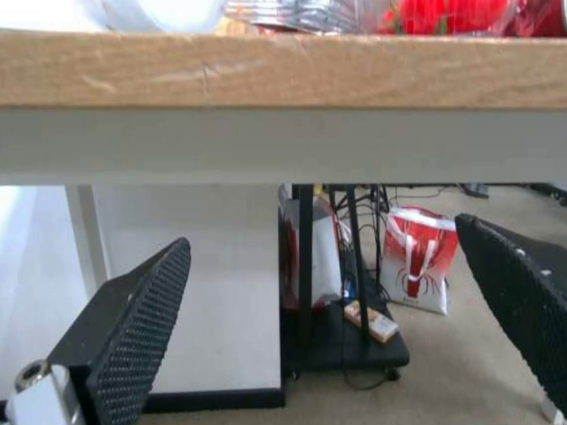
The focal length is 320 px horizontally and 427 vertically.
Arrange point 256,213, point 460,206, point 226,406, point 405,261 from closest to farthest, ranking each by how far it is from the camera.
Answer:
point 256,213, point 226,406, point 405,261, point 460,206

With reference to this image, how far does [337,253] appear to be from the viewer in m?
1.11

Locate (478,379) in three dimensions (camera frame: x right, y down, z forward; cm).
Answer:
(63.5, 40.8, 101.6)

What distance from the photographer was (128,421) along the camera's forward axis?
77mm

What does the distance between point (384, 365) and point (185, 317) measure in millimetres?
607

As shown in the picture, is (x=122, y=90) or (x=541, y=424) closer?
(x=122, y=90)

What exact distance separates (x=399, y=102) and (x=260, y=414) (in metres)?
0.94

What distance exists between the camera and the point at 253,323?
0.88m

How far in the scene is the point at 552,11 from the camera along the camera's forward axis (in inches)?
8.51

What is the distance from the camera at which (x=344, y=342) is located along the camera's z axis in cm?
105.2

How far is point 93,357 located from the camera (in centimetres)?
6.6

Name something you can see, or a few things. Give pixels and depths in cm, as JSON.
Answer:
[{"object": "small red-and-white bag", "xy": [416, 264], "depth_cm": 127.6}]

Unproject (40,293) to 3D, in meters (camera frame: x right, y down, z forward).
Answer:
(-0.630, 0.158, 0.845)

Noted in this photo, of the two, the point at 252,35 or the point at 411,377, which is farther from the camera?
the point at 411,377

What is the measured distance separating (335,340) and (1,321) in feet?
3.08

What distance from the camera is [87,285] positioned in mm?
744

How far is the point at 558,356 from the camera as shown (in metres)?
0.07

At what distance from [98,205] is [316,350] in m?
0.69
